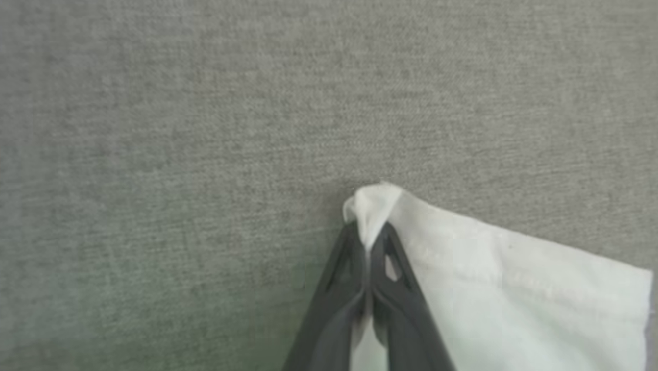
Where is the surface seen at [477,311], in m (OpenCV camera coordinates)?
(0.047, 0.039, 0.113)

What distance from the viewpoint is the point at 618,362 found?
4.77 inches

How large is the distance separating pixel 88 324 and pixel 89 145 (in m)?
0.043

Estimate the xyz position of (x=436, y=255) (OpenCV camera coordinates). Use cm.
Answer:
(3.2, 2.1, 10.9)

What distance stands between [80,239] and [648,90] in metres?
0.193

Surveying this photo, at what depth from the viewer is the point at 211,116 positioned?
0.327 ft

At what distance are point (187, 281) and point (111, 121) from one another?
0.141 ft

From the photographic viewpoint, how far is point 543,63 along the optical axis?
0.125 m

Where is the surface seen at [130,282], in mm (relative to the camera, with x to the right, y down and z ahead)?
(-48, 24, 93)

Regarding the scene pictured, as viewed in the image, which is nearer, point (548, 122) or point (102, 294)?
point (102, 294)

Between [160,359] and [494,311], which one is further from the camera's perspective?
[494,311]

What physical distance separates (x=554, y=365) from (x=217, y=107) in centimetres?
13.3

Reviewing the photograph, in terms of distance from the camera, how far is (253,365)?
0.321 feet

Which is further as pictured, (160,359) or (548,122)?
(548,122)

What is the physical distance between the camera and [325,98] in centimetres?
10.7

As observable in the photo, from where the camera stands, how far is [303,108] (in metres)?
0.105

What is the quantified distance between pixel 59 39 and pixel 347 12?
2.88 inches

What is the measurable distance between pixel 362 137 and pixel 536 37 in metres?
0.073

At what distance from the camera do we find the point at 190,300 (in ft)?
0.314

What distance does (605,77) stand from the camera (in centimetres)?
13.1

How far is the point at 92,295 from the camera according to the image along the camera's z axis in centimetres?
9.1
